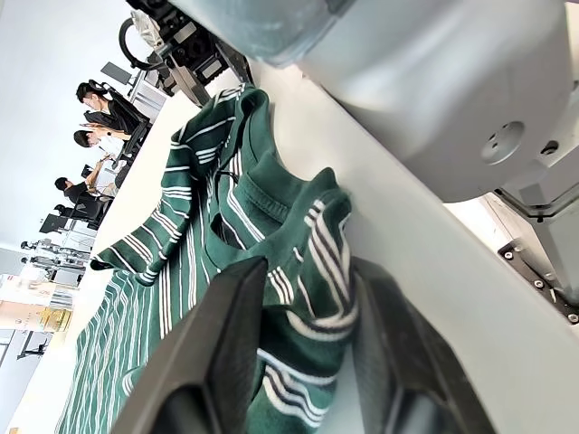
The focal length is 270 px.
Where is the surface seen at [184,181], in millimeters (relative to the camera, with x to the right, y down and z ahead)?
(-98, -48, 240)

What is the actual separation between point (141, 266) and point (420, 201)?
9.93 inches

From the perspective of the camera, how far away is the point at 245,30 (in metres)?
0.096

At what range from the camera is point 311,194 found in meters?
0.116

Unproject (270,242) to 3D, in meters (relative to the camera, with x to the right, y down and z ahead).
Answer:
(-0.011, 0.003, 0.124)

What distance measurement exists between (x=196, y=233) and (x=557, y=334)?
21.0 cm

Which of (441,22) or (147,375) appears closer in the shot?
(147,375)

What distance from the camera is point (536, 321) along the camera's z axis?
0.232ft

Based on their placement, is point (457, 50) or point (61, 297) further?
point (61, 297)

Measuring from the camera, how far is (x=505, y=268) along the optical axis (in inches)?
3.12

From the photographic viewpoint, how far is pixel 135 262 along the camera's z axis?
0.867ft

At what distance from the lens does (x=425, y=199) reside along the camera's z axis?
0.098 meters

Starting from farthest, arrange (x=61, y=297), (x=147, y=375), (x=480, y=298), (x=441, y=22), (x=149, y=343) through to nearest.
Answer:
1. (x=61, y=297)
2. (x=149, y=343)
3. (x=441, y=22)
4. (x=480, y=298)
5. (x=147, y=375)

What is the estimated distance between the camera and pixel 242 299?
71 millimetres

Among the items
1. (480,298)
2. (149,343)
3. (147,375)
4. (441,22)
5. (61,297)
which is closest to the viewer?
(147,375)

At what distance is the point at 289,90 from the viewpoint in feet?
0.678

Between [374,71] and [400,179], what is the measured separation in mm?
63

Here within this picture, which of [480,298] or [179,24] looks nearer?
[480,298]

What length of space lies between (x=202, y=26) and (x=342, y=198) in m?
0.230

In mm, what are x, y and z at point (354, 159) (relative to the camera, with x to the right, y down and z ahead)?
(28, -37, 132)

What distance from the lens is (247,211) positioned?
153 mm

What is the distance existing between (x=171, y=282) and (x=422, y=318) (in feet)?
0.640

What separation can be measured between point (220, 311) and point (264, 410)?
0.041 m
